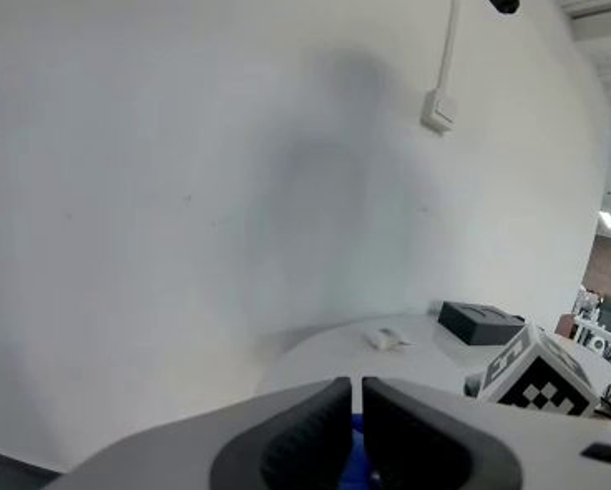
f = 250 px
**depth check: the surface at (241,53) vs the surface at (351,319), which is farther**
the surface at (351,319)

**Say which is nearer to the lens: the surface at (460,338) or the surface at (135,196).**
the surface at (135,196)

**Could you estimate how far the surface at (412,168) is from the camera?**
about 589 mm

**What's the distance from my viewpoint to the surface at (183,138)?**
about 454 mm

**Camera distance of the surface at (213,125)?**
about 462 mm

